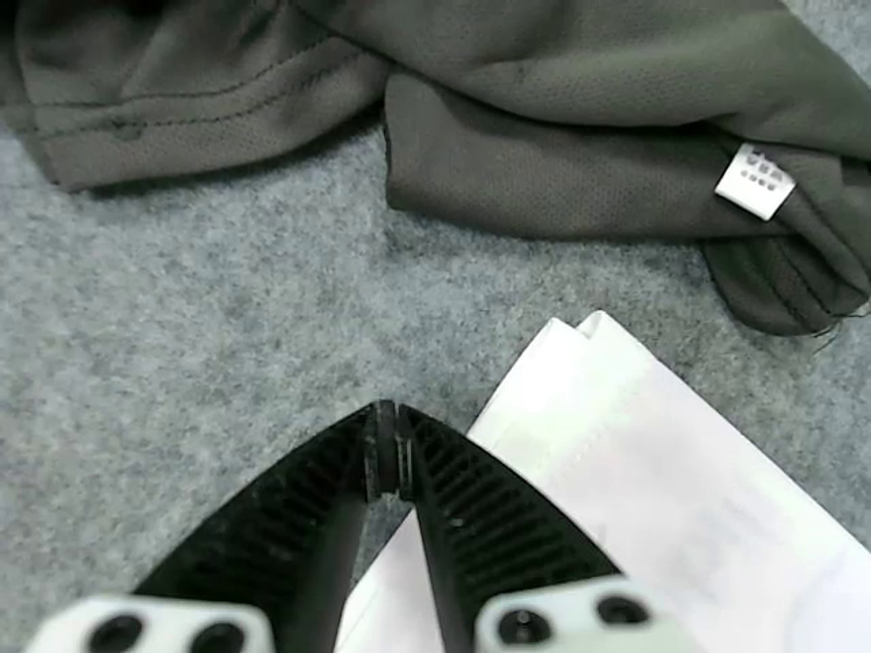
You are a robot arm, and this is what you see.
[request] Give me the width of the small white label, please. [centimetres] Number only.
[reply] 1.4
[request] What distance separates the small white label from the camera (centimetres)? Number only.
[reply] 14.0
